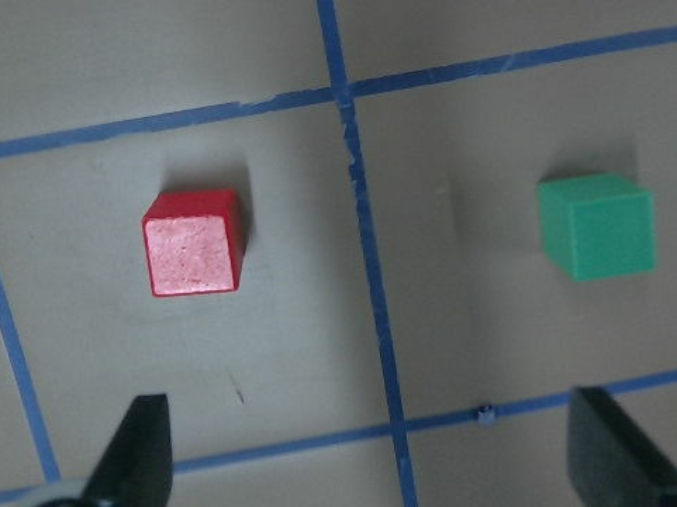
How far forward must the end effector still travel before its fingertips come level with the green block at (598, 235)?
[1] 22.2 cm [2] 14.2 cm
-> [1]
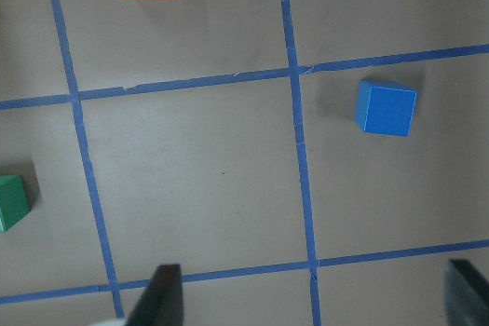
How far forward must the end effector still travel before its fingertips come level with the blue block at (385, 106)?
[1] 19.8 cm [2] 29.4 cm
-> [2]
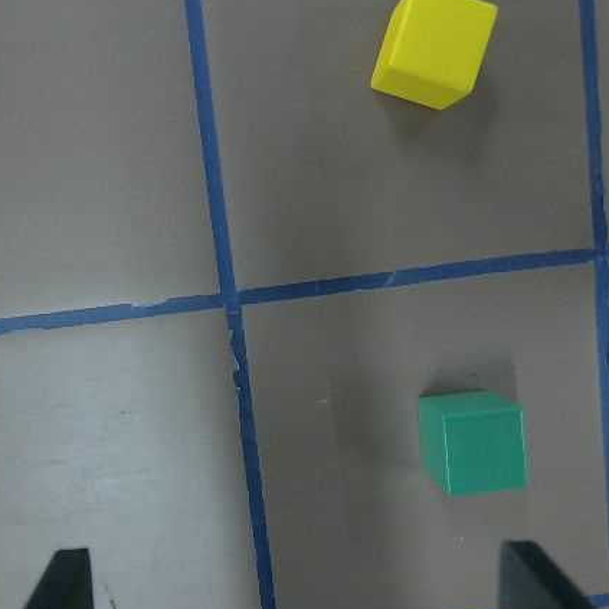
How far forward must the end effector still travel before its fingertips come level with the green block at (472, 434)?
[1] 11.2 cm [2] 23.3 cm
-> [2]
